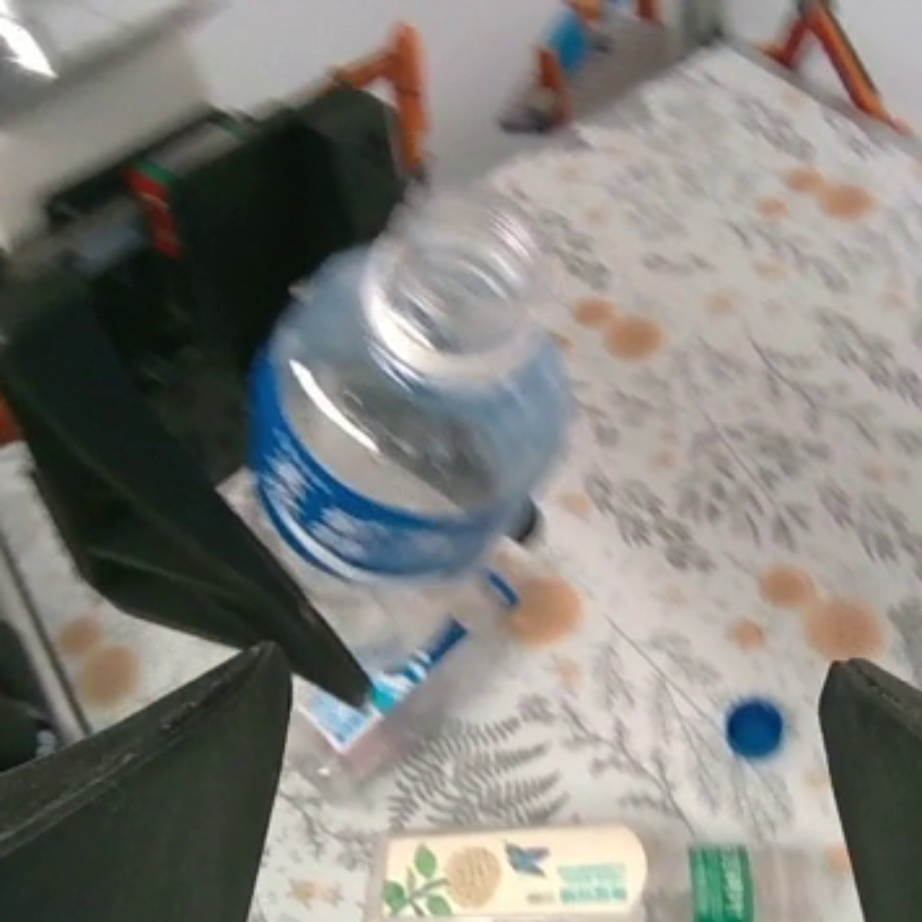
If the arm on the image's left takes whichever of the two is further left, which does it take, the blue cap at (x=752, y=721) or the bottle at (x=539, y=897)? the bottle
When pixel columns are numbered from the left, which object has the smaller column index, the blue cap at (x=752, y=721) or the bottle at (x=539, y=897)? the bottle
If the robot collected items in top-down order as shown in the photo, which of the blue cap at (x=752, y=721) or the bottle at (x=539, y=897) would be collected later? the bottle
